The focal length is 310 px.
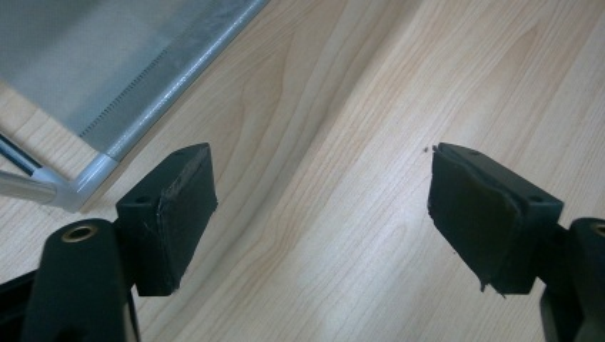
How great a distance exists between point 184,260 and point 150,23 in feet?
0.583

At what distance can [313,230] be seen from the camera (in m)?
0.185

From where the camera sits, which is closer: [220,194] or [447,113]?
[220,194]

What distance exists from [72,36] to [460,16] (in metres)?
0.267

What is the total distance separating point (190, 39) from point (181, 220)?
158 mm

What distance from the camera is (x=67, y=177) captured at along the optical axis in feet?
0.570

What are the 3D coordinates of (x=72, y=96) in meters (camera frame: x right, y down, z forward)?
(-0.137, -0.045, 0.183)

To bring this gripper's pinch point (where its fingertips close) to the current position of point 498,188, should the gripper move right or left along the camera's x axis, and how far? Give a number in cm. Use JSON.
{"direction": "right", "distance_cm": 4.3}

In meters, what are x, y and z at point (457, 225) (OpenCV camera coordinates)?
(0.046, 0.016, 0.091)

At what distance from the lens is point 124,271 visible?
0.063 m

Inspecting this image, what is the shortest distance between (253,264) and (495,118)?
192mm

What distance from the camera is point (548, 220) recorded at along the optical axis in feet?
0.224

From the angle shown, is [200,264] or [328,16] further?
[328,16]

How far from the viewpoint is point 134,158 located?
0.180 metres

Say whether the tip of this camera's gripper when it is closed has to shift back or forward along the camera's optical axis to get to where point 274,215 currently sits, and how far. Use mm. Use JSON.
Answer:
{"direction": "forward", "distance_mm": 76}

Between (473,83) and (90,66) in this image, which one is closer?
(90,66)

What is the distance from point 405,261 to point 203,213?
5.39 inches

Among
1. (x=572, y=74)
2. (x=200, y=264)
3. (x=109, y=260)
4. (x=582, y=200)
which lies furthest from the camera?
(x=572, y=74)

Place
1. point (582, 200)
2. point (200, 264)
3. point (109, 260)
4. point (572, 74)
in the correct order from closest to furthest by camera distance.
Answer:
point (109, 260) → point (200, 264) → point (582, 200) → point (572, 74)

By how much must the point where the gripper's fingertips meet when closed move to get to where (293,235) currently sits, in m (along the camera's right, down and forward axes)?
(-0.010, 0.043, 0.075)

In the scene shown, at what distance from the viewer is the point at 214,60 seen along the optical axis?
0.199 meters

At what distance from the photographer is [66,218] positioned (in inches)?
6.67

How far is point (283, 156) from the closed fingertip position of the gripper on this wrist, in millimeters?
86

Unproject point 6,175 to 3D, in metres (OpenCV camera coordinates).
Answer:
(-0.116, 0.002, 0.120)

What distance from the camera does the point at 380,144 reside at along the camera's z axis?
0.662ft

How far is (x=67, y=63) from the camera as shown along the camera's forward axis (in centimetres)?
18.6

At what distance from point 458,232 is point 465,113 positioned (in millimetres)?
153
